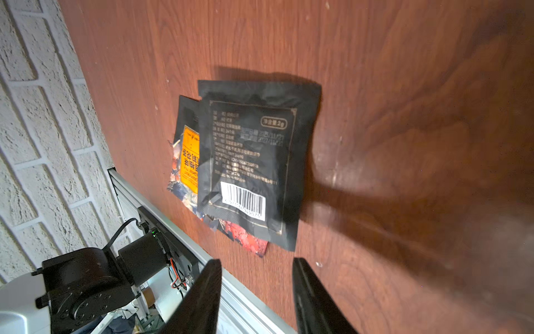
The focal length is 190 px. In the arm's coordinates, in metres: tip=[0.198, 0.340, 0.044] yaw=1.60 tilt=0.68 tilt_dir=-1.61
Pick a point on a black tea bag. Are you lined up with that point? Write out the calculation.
Black tea bag: pixel (254, 161)
Spot straight below the gripper: (287, 241)
Gap right in the image ~ -0.026 m
Gap up in the image ~ 0.042 m
Image right, in the arm's axes = (cos(yaw), sin(yaw)) = (cos(1.60), sin(1.60)) = (-0.029, 1.000)
Image up, in the arm's axes = (-sin(yaw), cos(yaw)) = (-1.000, -0.029)
Move = gap right * image right + gap up * image up = -0.026 * (-0.029, 1.000) + 0.042 * (-1.000, -0.029) = (-0.041, -0.027) m
Target = tip + move = (0.198, 0.340) + (-0.041, -0.027) = (0.157, 0.313) m
Distance to move = sqrt((-0.041)**2 + (-0.027)**2) = 0.049 m
Lined up (within 0.02 m)? 0.049 >= 0.02, so no
